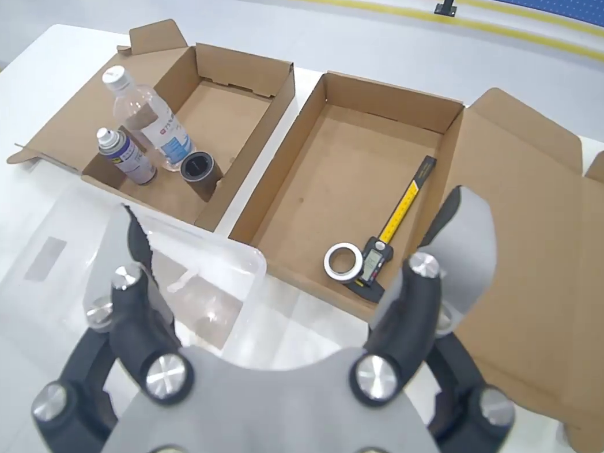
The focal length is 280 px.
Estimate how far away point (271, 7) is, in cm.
214.0
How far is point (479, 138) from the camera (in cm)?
35.9
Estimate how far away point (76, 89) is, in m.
0.617
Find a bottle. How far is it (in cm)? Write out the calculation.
Location: (140, 108)
Edges: (130, 132), (163, 99)
Size in pixels = √((163 − 130)² + (132 − 99)²) = 47 px
Physical size ≈ 6.2 cm
Distance = focal length × physical size ÷ size in pixels = 280 × 6.2 ÷ 47 = 36.9 cm
